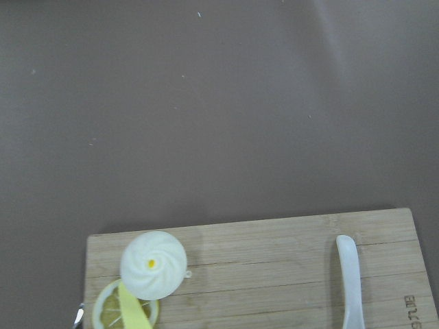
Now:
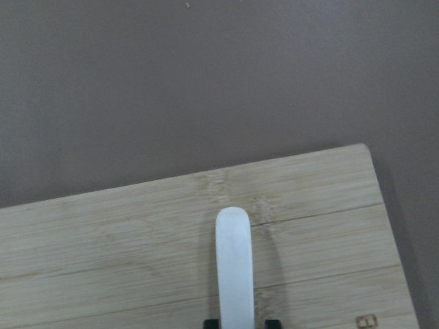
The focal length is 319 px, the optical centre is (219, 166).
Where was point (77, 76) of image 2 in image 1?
[244, 149]
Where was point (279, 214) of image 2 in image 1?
[366, 241]
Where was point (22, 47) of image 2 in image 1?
[209, 127]
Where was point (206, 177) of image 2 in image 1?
[327, 217]
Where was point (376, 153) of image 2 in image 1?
[412, 212]
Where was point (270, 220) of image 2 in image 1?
[361, 243]
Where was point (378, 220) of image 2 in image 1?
[415, 248]
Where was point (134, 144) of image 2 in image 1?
[279, 193]
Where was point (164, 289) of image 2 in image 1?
[307, 275]
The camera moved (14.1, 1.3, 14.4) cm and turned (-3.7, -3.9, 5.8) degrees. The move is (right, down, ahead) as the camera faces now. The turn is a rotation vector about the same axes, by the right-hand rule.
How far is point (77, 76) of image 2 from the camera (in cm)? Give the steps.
Match in image 1: (244, 149)
Lens distortion: small
With the camera's turn undone = (244, 149) rotated by (3.7, 3.9, -5.8) degrees = (263, 124)
Parallax in x = 263 - 77 = 186 px
Pixels from centre = 263 - 219 = 44 px
Depth = (focal length * move right - pixels from centre * move ahead) / parallax = (319 * 14.1 - 44 * 14.4) / 186 = (4497.9 - 633.6) / 186 = 3864.3 / 186 = 20.8 cm
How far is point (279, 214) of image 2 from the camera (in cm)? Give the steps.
Match in image 1: (366, 241)
Lens distortion: small
With the camera's turn undone = (366, 241) rotated by (3.7, 3.9, -5.8) degrees = (397, 205)
Parallax in x = 397 - 279 = 118 px
Pixels from centre = 397 - 219 = 178 px
Depth = (focal length * move right - pixels from centre * move ahead) / parallax = (319 * 14.1 - 178 * 14.4) / 118 = (4497.9 - 2563.2) / 118 = 1934.7 / 118 = 16.4 cm
